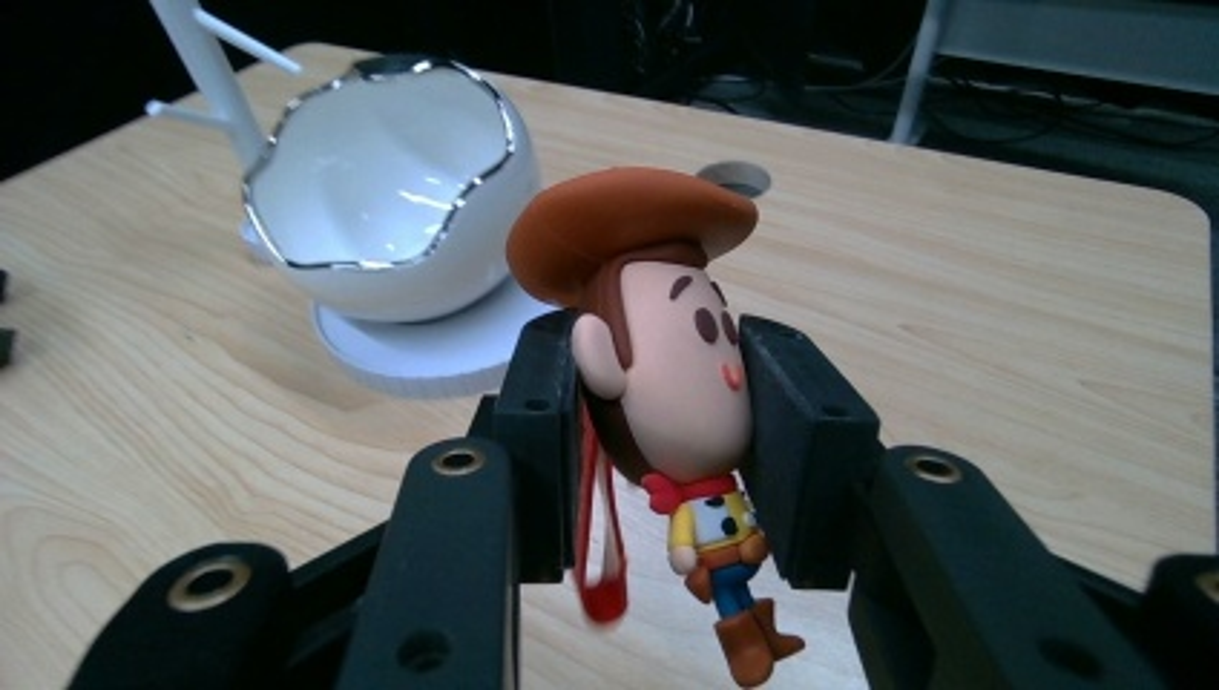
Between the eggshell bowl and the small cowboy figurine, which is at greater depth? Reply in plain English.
The eggshell bowl is deeper.
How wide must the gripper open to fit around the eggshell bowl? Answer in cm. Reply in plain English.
Around 12.6 centimeters, I'd say.
